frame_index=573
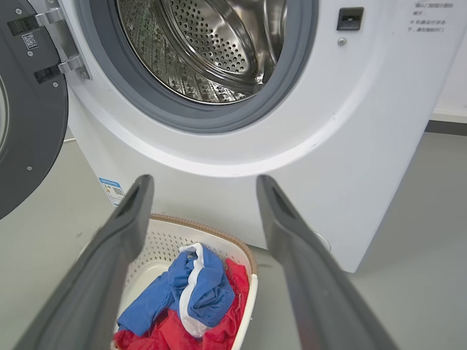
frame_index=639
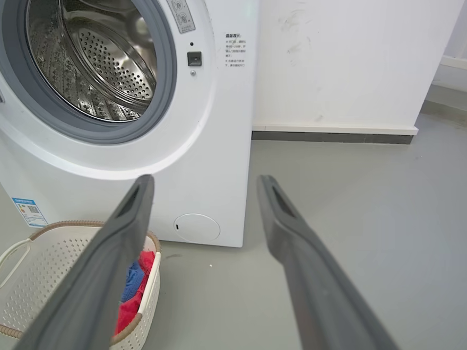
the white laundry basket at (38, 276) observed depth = 523 millimeters
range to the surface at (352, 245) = 736 millimeters
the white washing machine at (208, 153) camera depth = 499 millimeters
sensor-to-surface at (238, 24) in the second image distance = 363 millimeters
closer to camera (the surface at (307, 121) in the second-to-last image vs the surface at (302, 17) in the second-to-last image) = the surface at (302, 17) in the second-to-last image
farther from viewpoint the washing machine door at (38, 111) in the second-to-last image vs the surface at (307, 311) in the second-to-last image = the washing machine door at (38, 111) in the second-to-last image
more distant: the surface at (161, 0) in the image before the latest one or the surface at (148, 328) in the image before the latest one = the surface at (161, 0) in the image before the latest one
